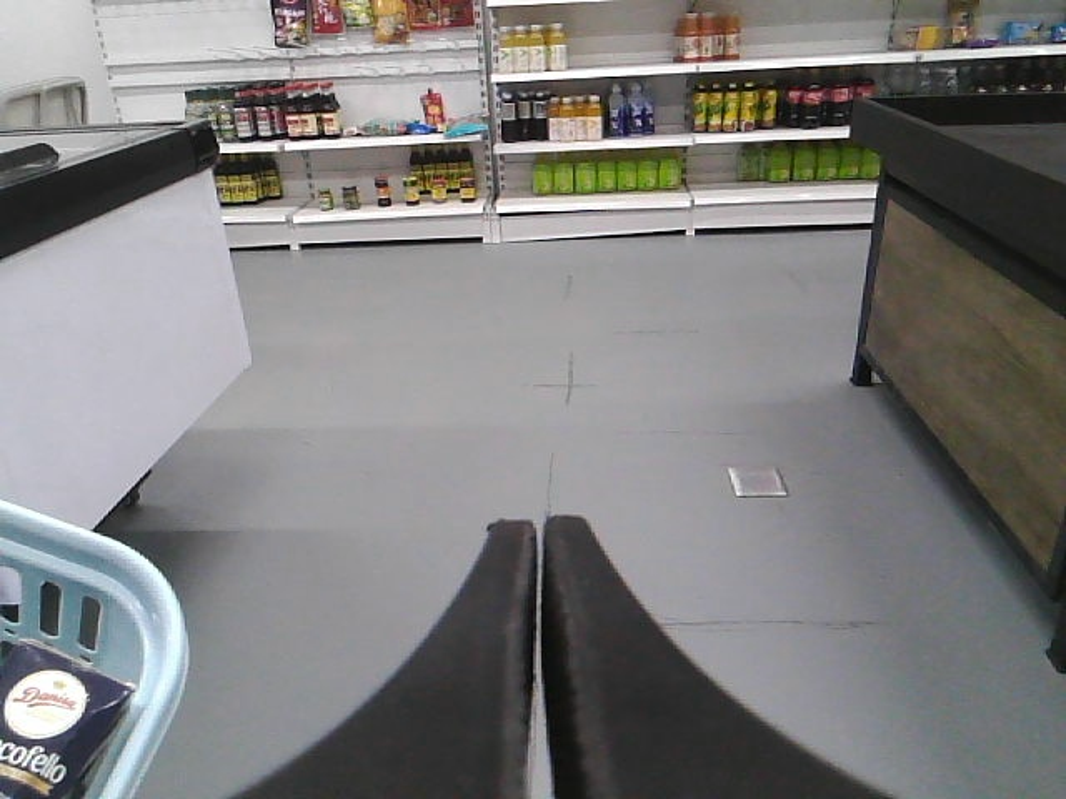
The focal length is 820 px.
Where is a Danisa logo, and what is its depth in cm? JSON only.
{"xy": [45, 699], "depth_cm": 27.7}
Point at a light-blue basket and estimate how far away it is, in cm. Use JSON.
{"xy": [87, 590], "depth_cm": 32.7}
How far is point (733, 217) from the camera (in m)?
3.73
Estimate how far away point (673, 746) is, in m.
0.07
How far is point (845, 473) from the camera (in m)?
1.89
